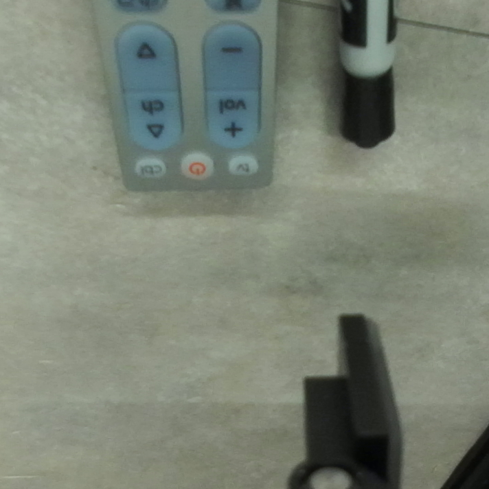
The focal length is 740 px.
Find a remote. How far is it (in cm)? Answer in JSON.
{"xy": [196, 104], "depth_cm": 21.0}
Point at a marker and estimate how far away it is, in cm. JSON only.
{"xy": [367, 55], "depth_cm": 21.1}
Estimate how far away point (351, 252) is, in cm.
29.4
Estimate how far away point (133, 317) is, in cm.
30.9
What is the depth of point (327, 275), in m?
0.303
